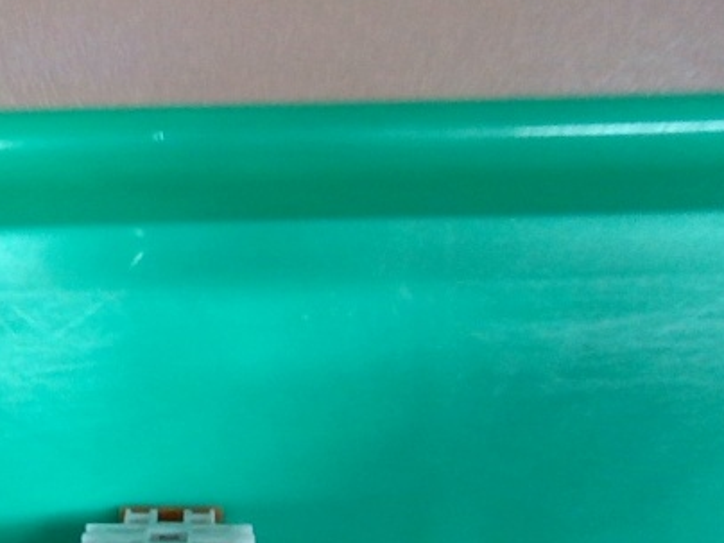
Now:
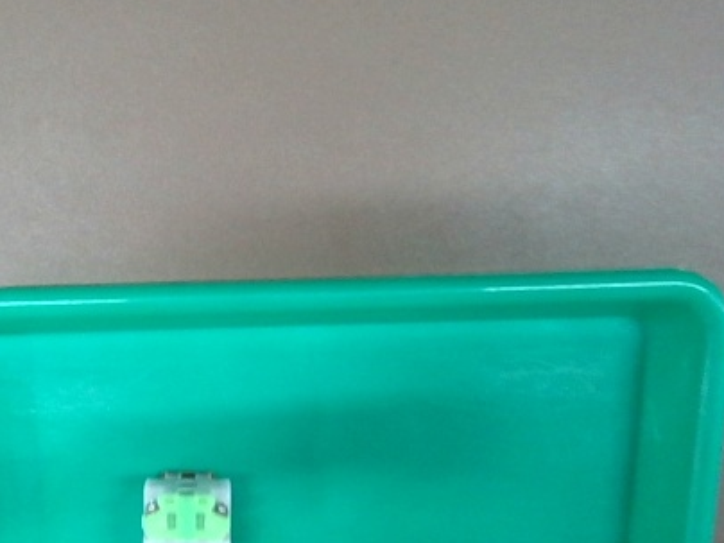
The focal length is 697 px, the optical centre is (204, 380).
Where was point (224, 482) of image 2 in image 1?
[243, 536]
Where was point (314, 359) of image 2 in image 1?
[425, 286]
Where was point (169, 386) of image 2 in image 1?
[133, 339]
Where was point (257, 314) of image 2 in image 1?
[315, 187]
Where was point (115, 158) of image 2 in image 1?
out of view
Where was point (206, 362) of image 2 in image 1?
[209, 292]
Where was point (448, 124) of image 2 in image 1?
out of view
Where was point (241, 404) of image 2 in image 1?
[275, 375]
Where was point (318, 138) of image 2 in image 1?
out of view
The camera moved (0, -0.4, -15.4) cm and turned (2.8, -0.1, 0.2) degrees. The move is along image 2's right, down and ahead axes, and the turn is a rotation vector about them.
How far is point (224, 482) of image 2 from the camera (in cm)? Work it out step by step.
In image 1: (243, 536)
Lens distortion: small
Corrected for the turn = (243, 536) rotated by (-2.8, 0.1, -0.2) degrees = (245, 572)
Parallax in y = 572 − 482 = 90 px
Pixels from centre = 572 − 380 = 192 px
Depth = (focal length × move down − pixels from centre × move ahead) ÷ parallax = (697 × (-0.4) − 192 × (-15.4)) ÷ 90 = (-278.8 − (-2956.8)) ÷ 90 = 2678 ÷ 90 = 29.8 cm
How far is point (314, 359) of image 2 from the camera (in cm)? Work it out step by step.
In image 1: (425, 286)
Lens distortion: small
Corrected for the turn = (425, 286) rotated by (-2.8, 0.1, -0.2) degrees = (425, 320)
Parallax in x = 425 − 314 = 111 px
Pixels from centre = 425 − 204 = 221 px
Depth = (focal length × move right − pixels from centre × move ahead) ÷ parallax = (697 × 0 − 221 × (-15.4)) ÷ 111 = (0 − (-3403.4)) ÷ 111 = 3403.4 ÷ 111 = 30.7 cm
